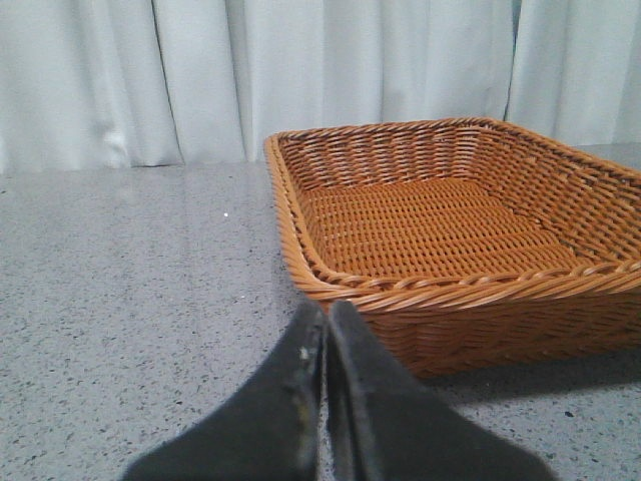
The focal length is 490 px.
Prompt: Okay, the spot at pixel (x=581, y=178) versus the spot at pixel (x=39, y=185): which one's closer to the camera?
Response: spot at pixel (x=581, y=178)

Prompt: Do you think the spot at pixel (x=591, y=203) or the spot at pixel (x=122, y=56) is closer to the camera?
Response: spot at pixel (x=591, y=203)

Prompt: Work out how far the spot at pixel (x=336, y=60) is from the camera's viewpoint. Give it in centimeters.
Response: 61.2

